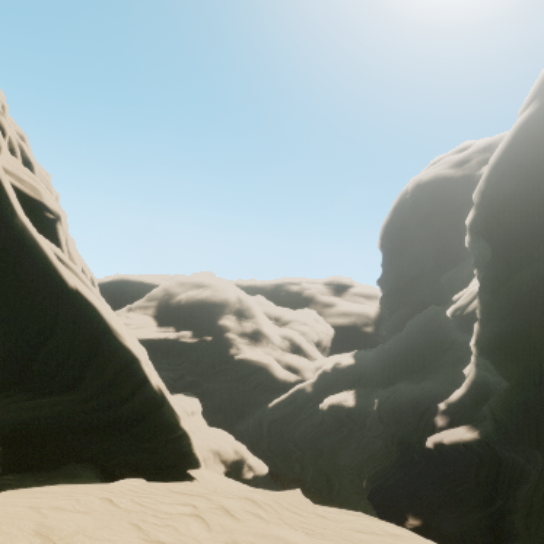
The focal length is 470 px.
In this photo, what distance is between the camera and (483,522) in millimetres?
31344

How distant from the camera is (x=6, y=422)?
14292 millimetres

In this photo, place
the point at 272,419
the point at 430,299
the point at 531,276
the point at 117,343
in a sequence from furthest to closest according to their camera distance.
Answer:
the point at 430,299 > the point at 272,419 > the point at 531,276 > the point at 117,343

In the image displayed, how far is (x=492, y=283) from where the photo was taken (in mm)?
33222

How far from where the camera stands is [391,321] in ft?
263

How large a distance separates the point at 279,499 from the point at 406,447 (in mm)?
38354

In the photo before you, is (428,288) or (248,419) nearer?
(248,419)

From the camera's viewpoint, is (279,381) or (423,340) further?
(279,381)

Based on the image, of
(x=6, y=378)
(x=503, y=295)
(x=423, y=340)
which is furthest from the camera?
(x=423, y=340)

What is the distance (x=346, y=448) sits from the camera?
5160 centimetres

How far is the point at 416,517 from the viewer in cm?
3468

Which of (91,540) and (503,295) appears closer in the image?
(91,540)

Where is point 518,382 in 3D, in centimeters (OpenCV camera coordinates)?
(1353, 633, 2845)

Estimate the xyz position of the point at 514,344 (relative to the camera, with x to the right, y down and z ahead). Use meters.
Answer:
(13.16, 4.16, 28.24)

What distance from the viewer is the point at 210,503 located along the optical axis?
661cm

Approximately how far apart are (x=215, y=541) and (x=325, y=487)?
53913mm

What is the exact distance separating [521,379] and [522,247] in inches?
311

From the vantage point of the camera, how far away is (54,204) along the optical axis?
15.9m

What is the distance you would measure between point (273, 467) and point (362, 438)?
57.3 feet

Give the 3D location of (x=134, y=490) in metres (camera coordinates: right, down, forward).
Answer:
(-2.07, 3.28, 6.63)

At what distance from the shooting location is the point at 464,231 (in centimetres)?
7083

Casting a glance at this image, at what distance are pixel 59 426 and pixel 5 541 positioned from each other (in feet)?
41.3

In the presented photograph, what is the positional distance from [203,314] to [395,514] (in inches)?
1481
